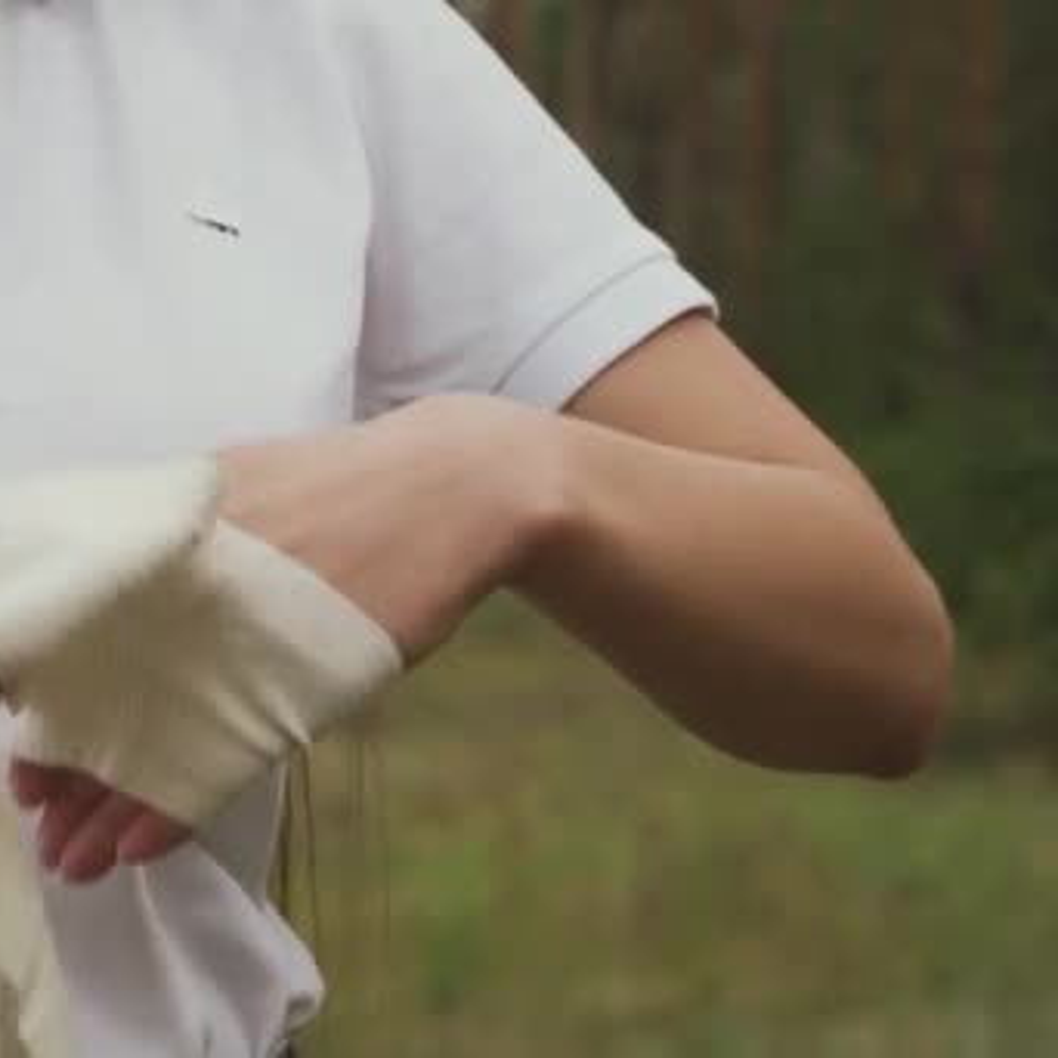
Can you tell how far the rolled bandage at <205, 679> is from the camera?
1890 mm

